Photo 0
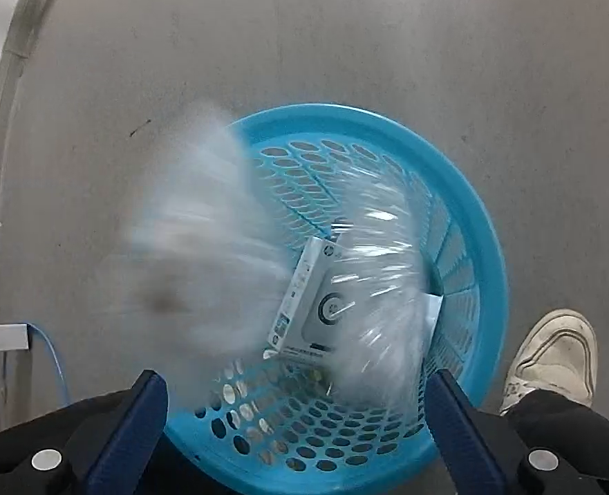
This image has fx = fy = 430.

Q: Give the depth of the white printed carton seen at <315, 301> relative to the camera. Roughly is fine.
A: Approximately 36 centimeters.
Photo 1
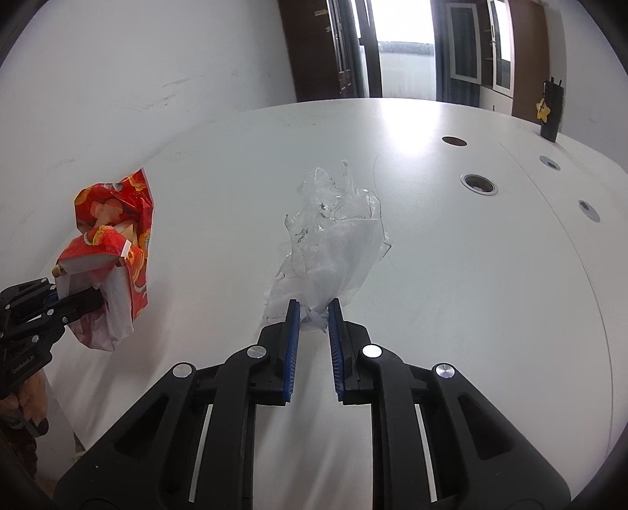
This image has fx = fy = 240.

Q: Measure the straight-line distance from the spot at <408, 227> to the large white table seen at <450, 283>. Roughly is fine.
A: Approximately 8 centimeters.
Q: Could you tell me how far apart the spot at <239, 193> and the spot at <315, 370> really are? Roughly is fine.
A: Approximately 28 centimeters.
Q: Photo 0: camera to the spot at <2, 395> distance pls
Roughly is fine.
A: Approximately 66 centimeters.
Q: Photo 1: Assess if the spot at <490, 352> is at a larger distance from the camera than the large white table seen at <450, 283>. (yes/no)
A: No.
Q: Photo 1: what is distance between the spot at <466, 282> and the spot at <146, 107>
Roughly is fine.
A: Approximately 113 centimeters.
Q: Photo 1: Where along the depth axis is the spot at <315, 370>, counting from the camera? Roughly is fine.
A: Approximately 15 centimeters.
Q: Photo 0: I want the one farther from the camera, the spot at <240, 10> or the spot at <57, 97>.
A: The spot at <57, 97>.
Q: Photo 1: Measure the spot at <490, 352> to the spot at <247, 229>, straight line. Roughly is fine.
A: Approximately 28 centimeters.
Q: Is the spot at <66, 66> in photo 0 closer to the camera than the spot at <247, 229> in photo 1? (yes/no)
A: No.
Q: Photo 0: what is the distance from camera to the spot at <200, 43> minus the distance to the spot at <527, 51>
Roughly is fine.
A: Approximately 16 centimeters.
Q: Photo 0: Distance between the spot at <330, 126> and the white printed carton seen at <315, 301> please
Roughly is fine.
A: Approximately 16 centimeters.
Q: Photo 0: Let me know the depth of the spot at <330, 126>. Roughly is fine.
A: Approximately 25 centimeters.
